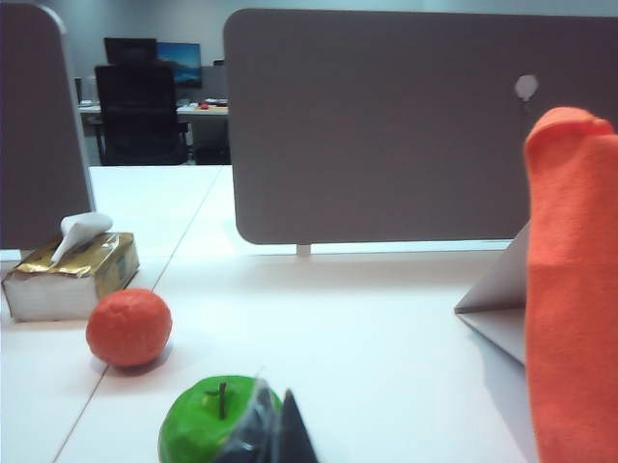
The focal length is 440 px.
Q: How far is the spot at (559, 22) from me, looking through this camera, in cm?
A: 59
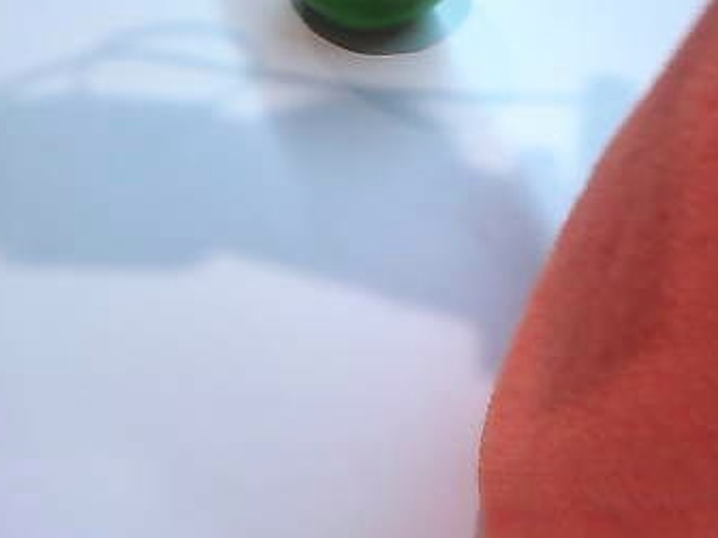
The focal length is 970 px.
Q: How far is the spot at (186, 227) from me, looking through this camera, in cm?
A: 36
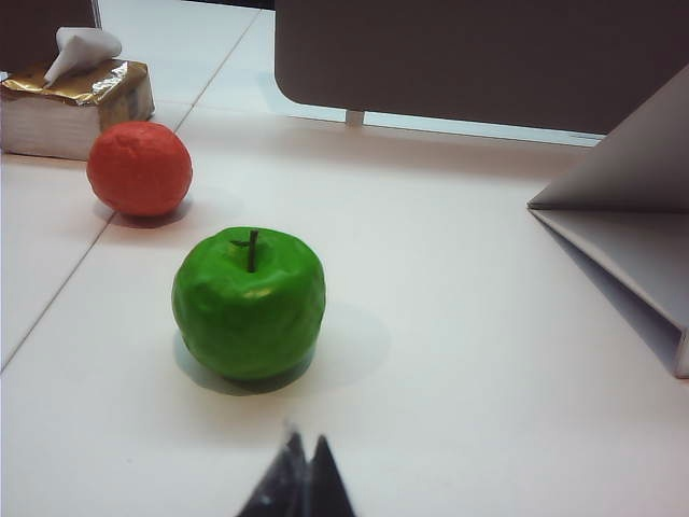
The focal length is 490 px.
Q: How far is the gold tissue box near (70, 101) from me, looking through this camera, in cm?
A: 43
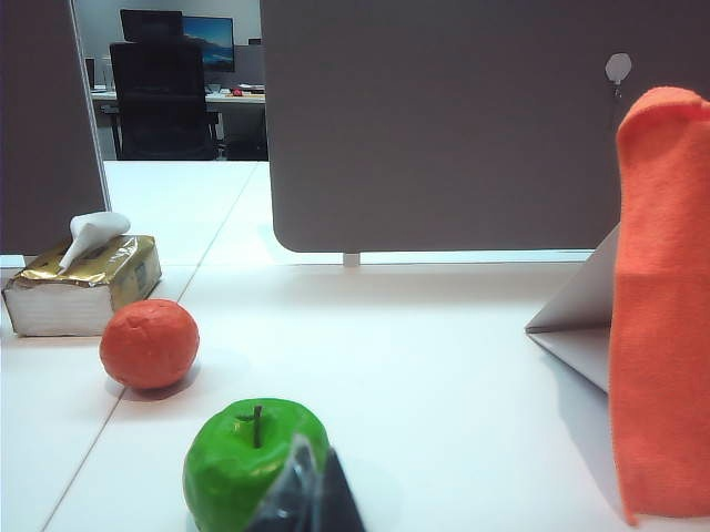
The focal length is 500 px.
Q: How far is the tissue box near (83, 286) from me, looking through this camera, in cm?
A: 48
